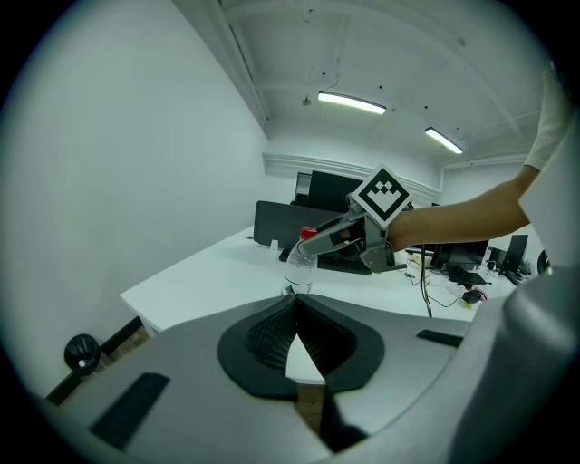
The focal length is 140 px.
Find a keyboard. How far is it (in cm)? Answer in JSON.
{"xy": [327, 261], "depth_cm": 62.8}
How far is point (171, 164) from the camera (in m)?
0.844
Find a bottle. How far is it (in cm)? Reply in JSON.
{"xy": [301, 268], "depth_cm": 24.6}
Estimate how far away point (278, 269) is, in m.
0.536
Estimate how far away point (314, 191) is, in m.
0.771
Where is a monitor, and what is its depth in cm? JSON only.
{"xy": [329, 188], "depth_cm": 75.5}
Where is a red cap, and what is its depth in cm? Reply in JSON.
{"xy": [306, 232], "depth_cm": 24.6}
